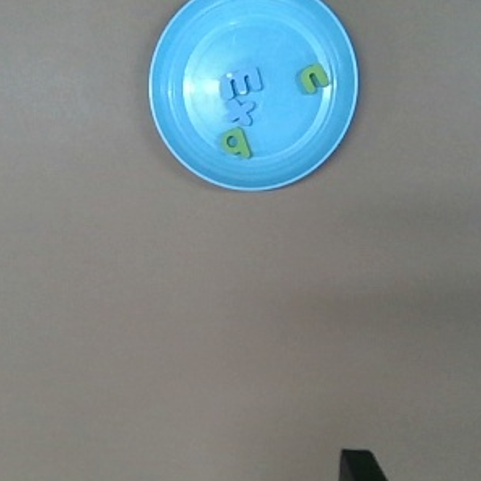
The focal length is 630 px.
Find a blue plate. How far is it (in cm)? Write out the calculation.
Pixel: (255, 83)
Endpoints: (178, 159), (328, 9)
Apparent size = sqrt((328 - 178)^2 + (159 - 9)^2) = 212 px
Real size ≈ 20.0 cm
Distance from the camera = focal length * real size / apparent size = 630 * 20.0 / 212 = 59.4 cm
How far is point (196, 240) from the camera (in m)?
0.658
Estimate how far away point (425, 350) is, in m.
0.657
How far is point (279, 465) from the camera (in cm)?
69.4
